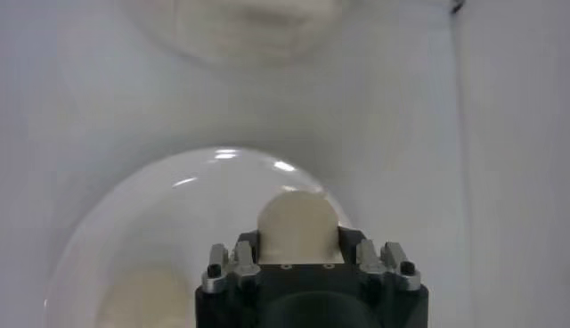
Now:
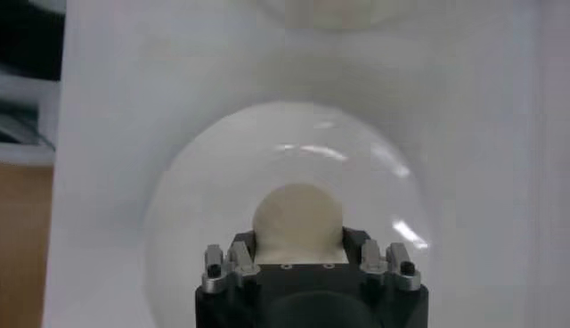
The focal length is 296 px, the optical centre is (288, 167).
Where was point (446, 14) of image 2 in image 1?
[381, 32]
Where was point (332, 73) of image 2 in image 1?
[267, 103]
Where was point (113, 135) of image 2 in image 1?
[16, 197]
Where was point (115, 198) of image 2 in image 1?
[23, 270]
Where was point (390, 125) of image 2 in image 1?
[333, 151]
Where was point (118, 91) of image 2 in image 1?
[17, 146]
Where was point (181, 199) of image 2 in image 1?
[104, 261]
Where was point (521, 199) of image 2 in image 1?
[472, 210]
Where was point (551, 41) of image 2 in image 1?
[482, 53]
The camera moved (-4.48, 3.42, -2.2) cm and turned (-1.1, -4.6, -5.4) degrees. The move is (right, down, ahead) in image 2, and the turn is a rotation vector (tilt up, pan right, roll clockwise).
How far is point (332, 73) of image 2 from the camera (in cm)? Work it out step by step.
Same point in image 1: (267, 103)
Lens distortion: small
Without the rotation = (267, 103) rotated by (1.1, 4.6, 5.4) degrees = (297, 97)
Disparity in x = 297 - 332 = -35 px
Pixels from centre = 297 - 288 = 9 px
Depth = (focal length · move right - pixels from centre · move ahead) / disparity = (296 · (-4.48) - 9 · (-2.2)) / (-35) = (-1326.08 - (-19.8)) / (-35) = -1306.28 / (-35) = 37.3 cm
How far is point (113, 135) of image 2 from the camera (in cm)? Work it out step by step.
Same point in image 1: (16, 197)
Lens distortion: small
Without the rotation = (16, 197) rotated by (1.1, 4.6, 5.4) degrees = (56, 167)
Disparity in x = 56 - 113 = -57 px
Pixels from centre = 56 - 288 = -232 px
Depth = (focal length · move right - pixels from centre · move ahead) / disparity = (296 · (-4.48) - (-232) · (-2.2)) / (-57) = (-1326.08 - 510.4) / (-57) = -1836.48 / (-57) = 32.2 cm
